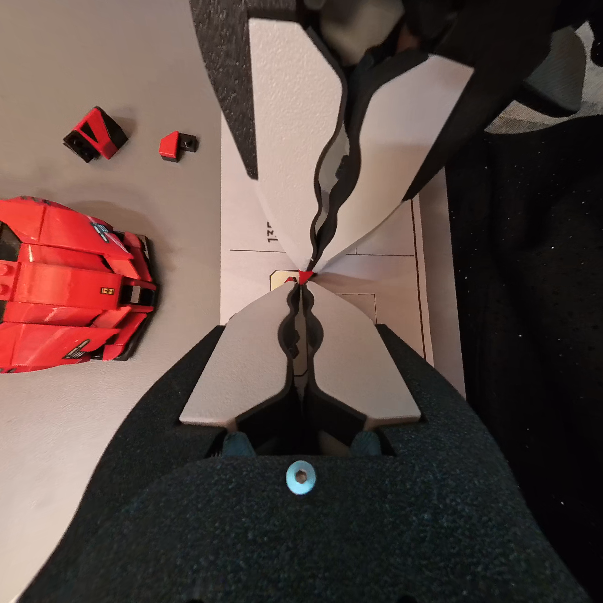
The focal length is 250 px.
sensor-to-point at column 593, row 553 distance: 14.5cm
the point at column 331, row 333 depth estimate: 9.2cm
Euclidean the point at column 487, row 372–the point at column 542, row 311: 4.9cm
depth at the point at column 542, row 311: 15.0cm
